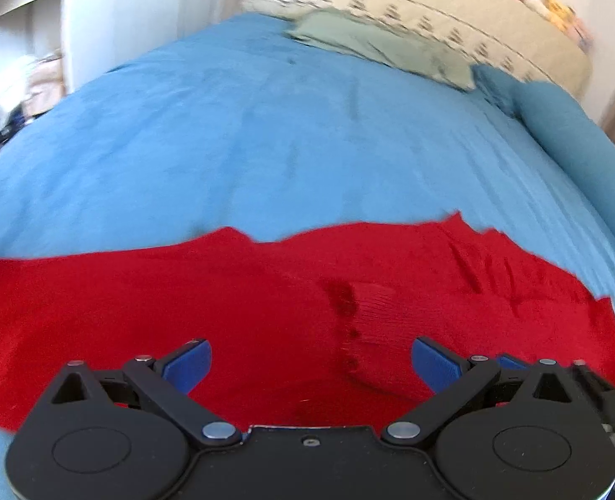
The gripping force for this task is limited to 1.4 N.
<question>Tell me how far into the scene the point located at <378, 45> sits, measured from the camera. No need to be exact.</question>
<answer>Its depth is about 85 cm.</answer>
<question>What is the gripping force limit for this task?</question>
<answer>The gripping force limit is 1.4 N.</answer>
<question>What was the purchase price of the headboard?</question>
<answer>The photo cannot tell.</answer>
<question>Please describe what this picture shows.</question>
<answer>The picture shows a red garment spread on a bed with a blue cover, with pillows and a pale headboard behind it and two black gripper jaws with blue pads in the foreground.</answer>
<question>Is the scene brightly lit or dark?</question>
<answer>The scene is brightly lit.</answer>
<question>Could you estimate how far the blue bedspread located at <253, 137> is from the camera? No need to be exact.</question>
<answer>The depth is 34 cm.</answer>
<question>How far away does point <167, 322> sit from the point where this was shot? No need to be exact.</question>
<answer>The camera is 17 cm from point <167, 322>.</answer>
